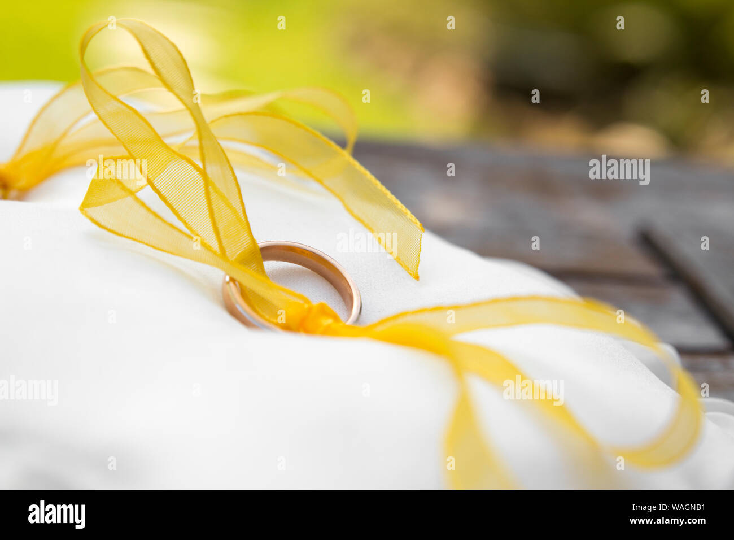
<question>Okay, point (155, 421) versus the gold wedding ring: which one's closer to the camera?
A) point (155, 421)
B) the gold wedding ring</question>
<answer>A</answer>
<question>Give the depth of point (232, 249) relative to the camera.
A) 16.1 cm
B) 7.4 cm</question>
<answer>A</answer>
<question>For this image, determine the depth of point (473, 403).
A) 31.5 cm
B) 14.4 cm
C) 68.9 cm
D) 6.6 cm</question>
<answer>B</answer>
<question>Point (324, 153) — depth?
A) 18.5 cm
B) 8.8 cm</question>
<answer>A</answer>
